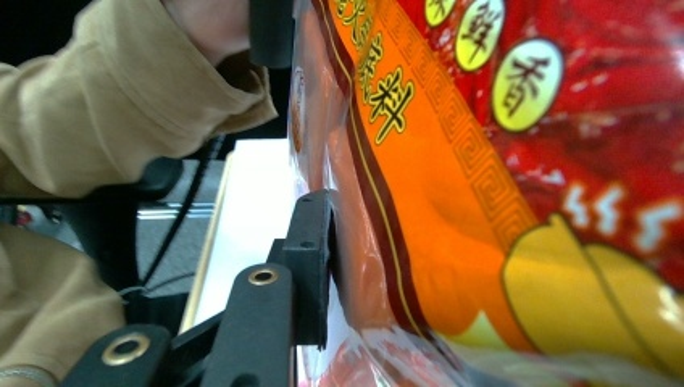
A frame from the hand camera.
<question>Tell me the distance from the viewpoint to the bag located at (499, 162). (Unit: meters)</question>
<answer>Looks like 0.051 meters.</answer>
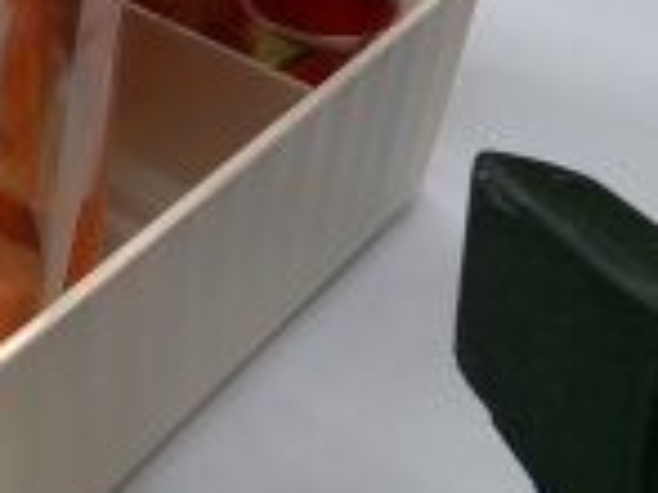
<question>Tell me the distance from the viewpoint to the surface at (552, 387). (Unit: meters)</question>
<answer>Looks like 0.091 meters.</answer>
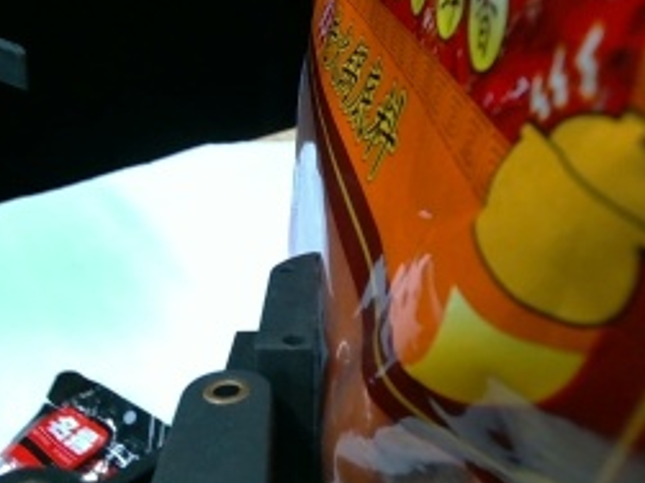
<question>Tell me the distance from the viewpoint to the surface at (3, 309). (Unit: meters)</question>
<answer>Looks like 0.446 meters.</answer>
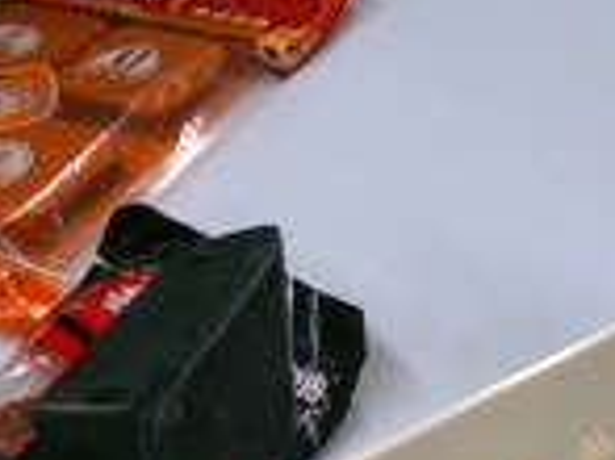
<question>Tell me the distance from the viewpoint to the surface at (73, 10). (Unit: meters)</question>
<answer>Looks like 0.486 meters.</answer>
